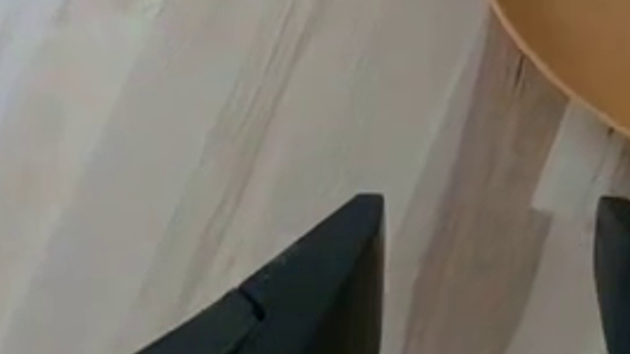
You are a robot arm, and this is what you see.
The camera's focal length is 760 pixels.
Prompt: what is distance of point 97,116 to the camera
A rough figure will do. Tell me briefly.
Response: Looking through the camera, point 97,116 is about 33 cm away.

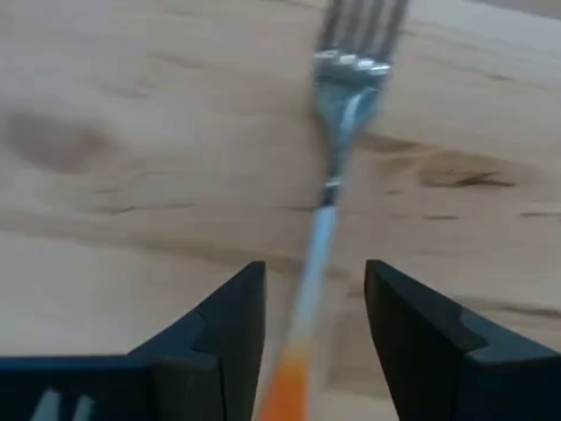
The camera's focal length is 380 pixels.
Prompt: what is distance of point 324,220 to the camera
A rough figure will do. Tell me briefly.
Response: Looking through the camera, point 324,220 is about 12 cm away.

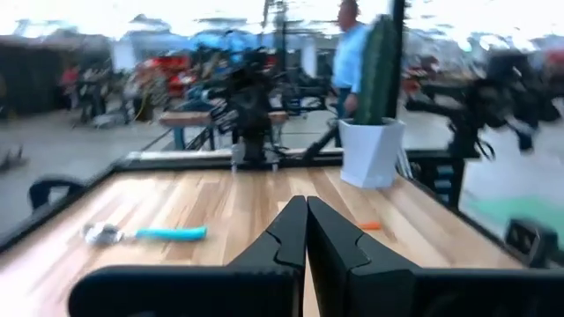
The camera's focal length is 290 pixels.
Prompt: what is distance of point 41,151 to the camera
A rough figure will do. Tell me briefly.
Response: Looking through the camera, point 41,151 is about 351 cm away.

